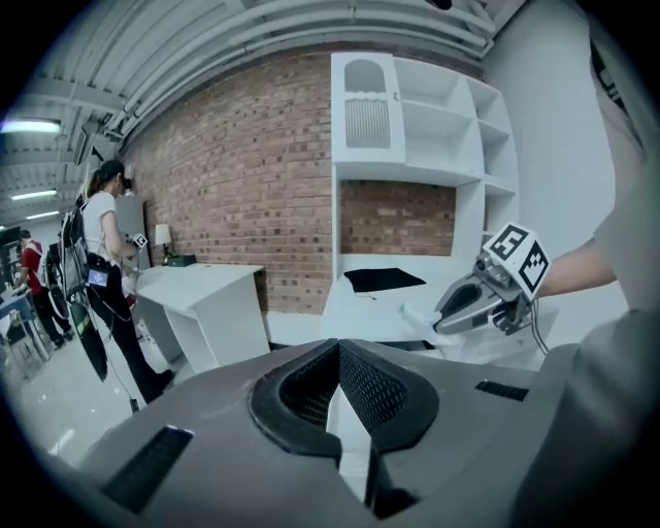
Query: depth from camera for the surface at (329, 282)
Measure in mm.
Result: 1045 mm
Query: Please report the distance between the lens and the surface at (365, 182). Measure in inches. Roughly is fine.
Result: 34 in
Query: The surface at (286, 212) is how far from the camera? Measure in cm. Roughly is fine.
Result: 95 cm
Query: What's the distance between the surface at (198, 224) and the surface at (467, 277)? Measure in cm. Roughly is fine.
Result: 158 cm
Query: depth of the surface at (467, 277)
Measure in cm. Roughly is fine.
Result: 22 cm
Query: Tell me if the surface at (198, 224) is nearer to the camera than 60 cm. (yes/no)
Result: No
